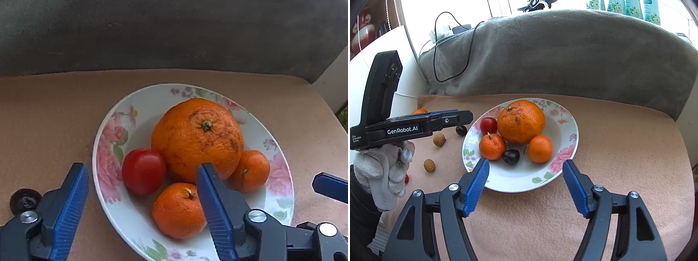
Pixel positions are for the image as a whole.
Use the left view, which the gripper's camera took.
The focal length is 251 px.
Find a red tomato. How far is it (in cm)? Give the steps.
Pixel: (143, 171)
Endpoints: (144, 148), (144, 195)
Size in the image = 195 − 148 = 47 px
Real size ≈ 3.3 cm
Distance = focal length × real size ÷ size in the image = 251 × 3.3 ÷ 47 = 17.6 cm
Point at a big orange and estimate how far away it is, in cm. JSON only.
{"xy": [197, 144], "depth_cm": 16.8}
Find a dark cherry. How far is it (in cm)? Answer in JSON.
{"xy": [24, 199], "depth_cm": 13.9}
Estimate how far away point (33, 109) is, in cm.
20.8
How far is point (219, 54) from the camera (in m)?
0.285
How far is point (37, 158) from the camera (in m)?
0.182
